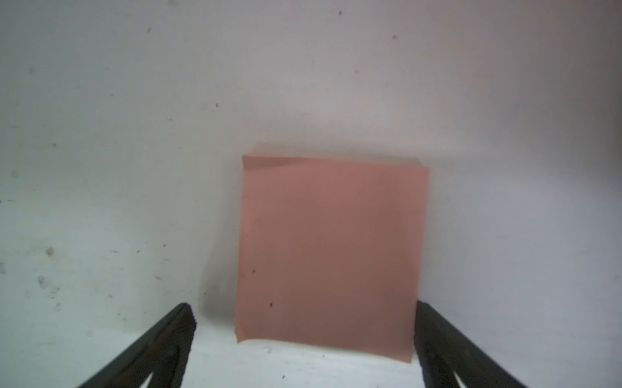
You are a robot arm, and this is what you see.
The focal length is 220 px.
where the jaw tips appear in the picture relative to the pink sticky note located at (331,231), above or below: below
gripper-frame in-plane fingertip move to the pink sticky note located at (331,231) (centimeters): right by 1.0, up by 3.2
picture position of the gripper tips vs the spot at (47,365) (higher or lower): higher
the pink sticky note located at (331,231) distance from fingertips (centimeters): 3.6
